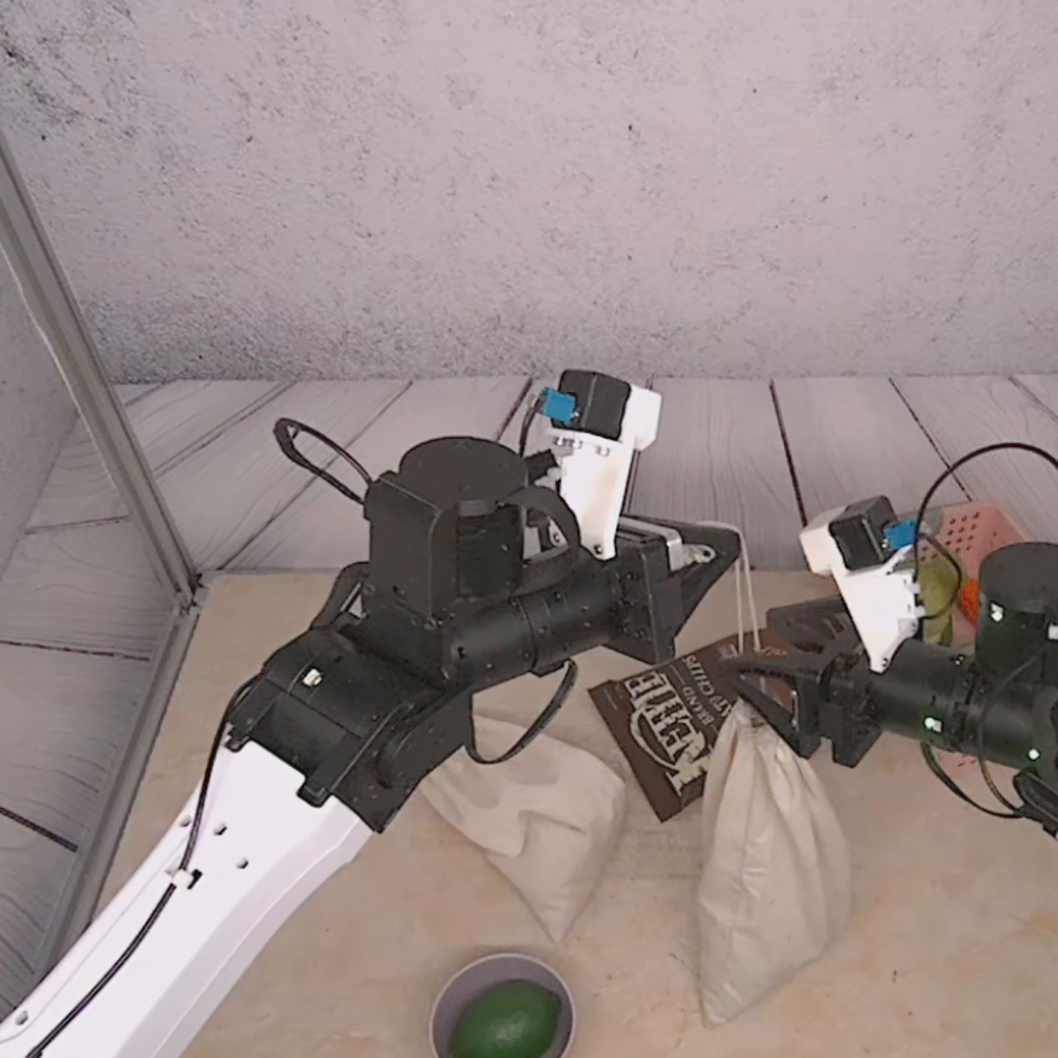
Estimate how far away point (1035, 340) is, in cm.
104.9
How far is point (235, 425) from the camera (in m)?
1.12
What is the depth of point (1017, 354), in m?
1.06
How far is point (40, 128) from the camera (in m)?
0.89
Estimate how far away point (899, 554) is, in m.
0.59
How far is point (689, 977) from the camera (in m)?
0.92
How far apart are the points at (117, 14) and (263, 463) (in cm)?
43.9
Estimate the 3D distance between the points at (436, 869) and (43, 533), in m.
0.48
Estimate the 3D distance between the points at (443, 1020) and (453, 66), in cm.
76.3
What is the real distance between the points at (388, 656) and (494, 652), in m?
0.05
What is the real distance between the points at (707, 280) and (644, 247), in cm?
6.7
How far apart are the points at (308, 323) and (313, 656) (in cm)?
66.7
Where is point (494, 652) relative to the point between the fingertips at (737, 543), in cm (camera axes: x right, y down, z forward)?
-12.8, 6.3, -10.6
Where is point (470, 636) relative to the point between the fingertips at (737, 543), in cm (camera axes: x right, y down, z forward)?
-13.8, 5.6, -11.4
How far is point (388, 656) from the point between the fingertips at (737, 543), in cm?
22.3
